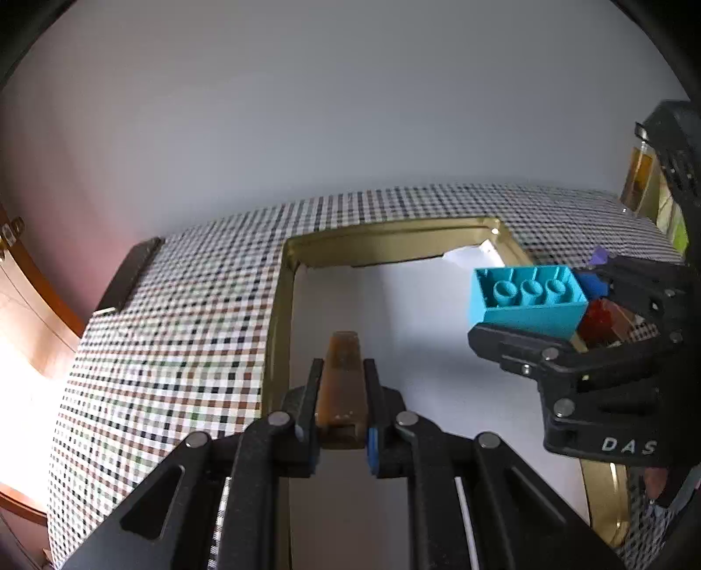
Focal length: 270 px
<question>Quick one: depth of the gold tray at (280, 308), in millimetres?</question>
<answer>190 millimetres.</answer>
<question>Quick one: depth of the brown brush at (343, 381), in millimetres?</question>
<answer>102 millimetres.</answer>
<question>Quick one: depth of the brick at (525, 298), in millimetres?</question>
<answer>122 millimetres.</answer>
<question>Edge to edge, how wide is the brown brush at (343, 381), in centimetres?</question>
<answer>1.7 centimetres.</answer>
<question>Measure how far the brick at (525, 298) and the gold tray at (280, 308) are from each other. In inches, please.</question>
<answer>6.3 inches.</answer>
